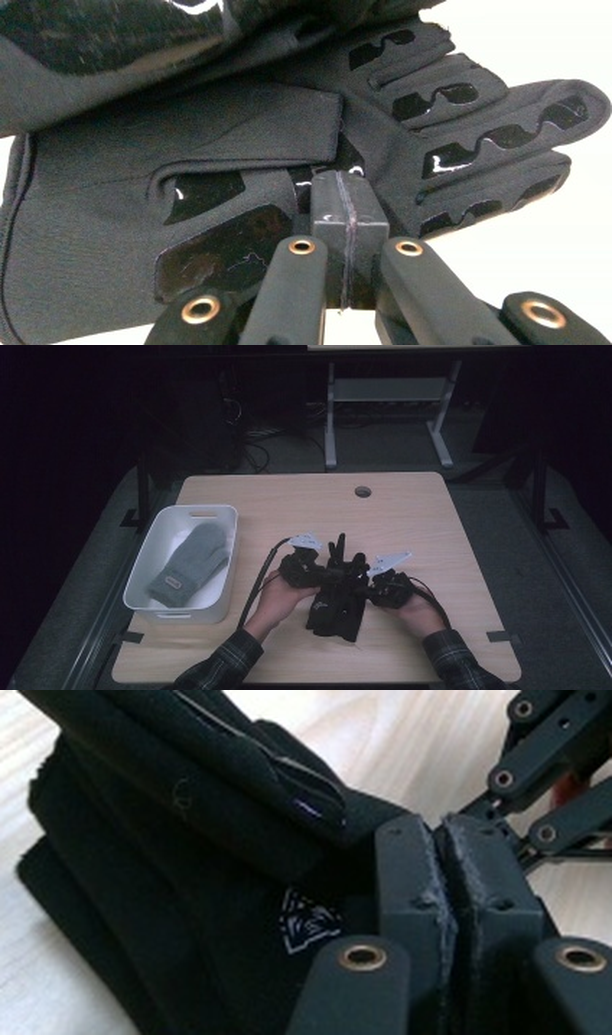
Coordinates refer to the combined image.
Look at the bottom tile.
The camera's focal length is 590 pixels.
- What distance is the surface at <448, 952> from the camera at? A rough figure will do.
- ~0.08 m.
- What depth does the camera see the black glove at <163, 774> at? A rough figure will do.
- ~0.12 m.
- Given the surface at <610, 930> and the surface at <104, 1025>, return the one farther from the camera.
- The surface at <610, 930>.
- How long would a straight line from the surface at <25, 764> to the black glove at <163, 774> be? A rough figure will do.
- ~0.10 m.
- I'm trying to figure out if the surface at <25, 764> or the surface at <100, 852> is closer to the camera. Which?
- The surface at <100, 852>.
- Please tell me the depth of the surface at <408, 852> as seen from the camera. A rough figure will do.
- ~0.10 m.
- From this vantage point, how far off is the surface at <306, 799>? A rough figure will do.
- ~0.12 m.
